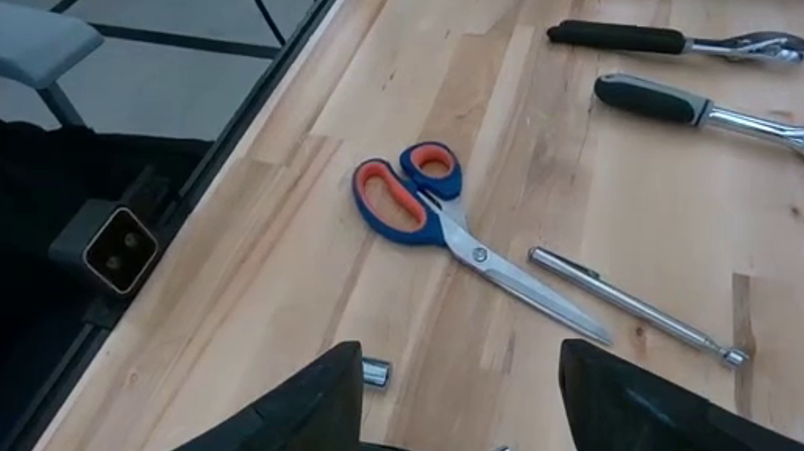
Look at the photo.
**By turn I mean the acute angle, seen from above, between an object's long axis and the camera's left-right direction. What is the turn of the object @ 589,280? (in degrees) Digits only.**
41

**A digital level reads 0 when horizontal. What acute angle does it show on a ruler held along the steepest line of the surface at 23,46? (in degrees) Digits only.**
5

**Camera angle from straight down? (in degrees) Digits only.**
39

